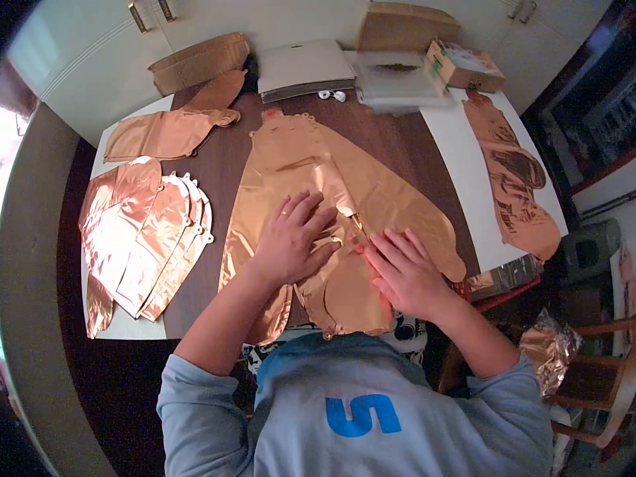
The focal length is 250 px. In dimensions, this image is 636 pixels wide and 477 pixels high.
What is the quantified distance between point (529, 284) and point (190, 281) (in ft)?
3.259

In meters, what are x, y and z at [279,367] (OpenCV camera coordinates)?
(-0.076, 0.246, 0.419)

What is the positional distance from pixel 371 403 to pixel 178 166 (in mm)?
506

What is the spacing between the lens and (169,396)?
21.0 cm

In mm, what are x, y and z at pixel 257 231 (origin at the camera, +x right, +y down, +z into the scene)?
(-96, -11, 378)

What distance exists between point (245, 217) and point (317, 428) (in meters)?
0.321

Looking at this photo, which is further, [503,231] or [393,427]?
[503,231]

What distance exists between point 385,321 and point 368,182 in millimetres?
227

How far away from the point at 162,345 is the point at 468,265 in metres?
0.552

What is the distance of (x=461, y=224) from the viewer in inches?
14.89

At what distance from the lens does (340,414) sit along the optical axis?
0.219 metres

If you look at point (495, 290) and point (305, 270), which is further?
point (495, 290)

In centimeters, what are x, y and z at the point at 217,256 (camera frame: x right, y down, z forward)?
(-16.4, 2.9, 37.4)

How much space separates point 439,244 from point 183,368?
1.377 feet

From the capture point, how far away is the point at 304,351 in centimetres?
47.1

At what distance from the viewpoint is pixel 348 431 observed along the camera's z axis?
0.638ft

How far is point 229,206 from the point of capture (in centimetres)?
39.2

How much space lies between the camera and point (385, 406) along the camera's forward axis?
22.0 cm

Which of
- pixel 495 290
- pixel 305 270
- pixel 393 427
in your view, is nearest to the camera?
pixel 393 427

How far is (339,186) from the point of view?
393 mm

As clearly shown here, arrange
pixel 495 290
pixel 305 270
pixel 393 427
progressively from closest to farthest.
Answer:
pixel 393 427, pixel 305 270, pixel 495 290

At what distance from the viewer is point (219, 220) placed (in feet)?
1.270

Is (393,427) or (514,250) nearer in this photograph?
(393,427)
